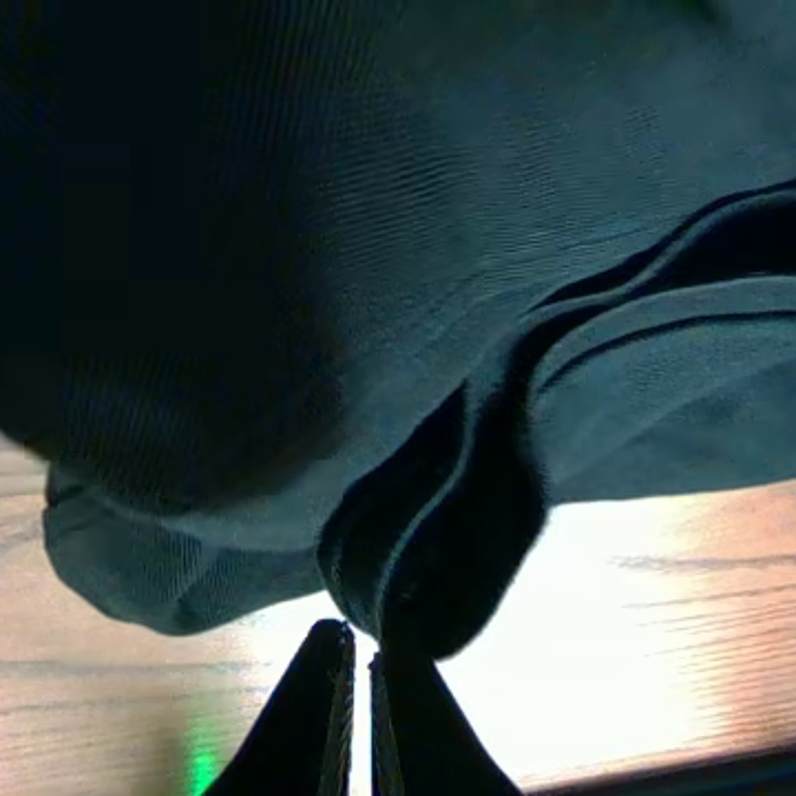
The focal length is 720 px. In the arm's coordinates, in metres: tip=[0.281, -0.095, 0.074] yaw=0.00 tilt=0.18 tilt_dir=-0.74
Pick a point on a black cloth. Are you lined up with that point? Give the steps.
Black cloth: at (383, 273)
Going straight down, the gripper lands at: (306, 408)
Gap right in the picture ≈ 0.017 m
Gap up in the picture ≈ 0.023 m
Picture right, in the arm's axes = (cos(yaw), sin(yaw)) = (cos(0.00), sin(0.00)) = (1.000, 0.000)
Picture up, in the arm's axes = (-sin(yaw), cos(yaw)) = (0.000, 1.000)
Move = gap right * picture right + gap up * picture up = 0.017 * (1.000, 0.000) + 0.023 * (0.000, 1.000) = (0.017, 0.023) m
Target = tip + move = (0.281, -0.095) + (0.017, 0.023) = (0.298, -0.072) m
Distance to move = sqrt(0.017^2 + 0.023^2) = 0.029 m
Lined up (within 0.02 m)? 0.029 >= 0.02, so no
